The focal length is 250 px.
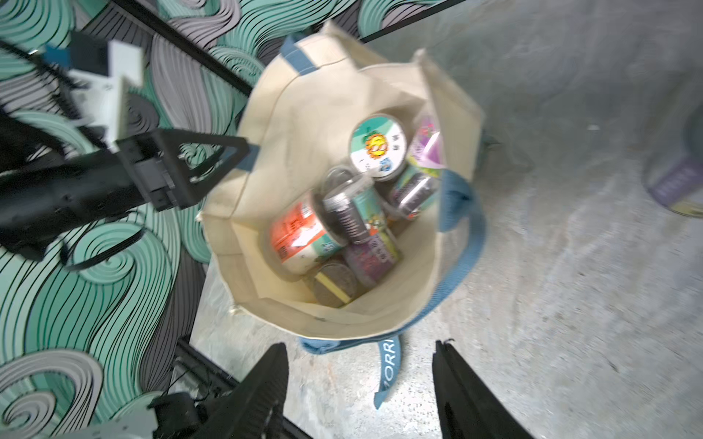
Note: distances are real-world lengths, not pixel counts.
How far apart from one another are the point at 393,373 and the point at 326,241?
0.637ft

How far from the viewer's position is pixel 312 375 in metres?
0.412

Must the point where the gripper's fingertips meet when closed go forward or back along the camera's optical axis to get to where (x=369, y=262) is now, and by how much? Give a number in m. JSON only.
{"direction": "forward", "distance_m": 0.231}

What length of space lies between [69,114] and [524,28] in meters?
0.539

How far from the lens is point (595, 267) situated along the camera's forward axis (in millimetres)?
257

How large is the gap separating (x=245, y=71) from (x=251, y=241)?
632mm

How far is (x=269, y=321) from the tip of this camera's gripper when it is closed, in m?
0.148

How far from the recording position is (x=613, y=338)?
23.8cm

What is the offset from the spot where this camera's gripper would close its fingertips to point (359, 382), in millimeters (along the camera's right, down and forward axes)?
(2, 179, 271)

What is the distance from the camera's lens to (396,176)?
35.9 centimetres

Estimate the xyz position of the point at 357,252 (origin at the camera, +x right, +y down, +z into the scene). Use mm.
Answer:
(-1, 45, 331)

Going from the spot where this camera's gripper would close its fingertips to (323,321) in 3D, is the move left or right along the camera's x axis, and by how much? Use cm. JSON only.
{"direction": "left", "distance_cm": 3.1}

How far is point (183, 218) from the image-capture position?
0.709 metres

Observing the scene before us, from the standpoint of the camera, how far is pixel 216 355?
22.70 inches

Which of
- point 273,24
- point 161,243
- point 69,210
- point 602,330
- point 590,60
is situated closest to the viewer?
point 69,210

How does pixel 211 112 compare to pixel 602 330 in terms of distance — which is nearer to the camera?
pixel 602 330

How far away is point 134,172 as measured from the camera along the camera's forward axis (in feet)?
0.707

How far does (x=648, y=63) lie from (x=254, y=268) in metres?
0.496

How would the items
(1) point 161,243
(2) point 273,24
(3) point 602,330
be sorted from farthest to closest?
(1) point 161,243
(2) point 273,24
(3) point 602,330

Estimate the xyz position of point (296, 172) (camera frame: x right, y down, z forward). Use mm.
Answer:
(-89, -62, 362)

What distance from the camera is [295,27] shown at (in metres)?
0.581

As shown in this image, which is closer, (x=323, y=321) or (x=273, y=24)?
(x=323, y=321)

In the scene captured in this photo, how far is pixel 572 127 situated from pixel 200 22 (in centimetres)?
81.1

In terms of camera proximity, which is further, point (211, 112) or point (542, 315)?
point (211, 112)

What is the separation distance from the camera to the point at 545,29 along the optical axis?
340mm

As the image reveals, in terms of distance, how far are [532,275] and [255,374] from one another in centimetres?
31.2

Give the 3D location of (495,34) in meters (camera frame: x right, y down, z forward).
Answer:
(0.210, -0.262, 0.378)
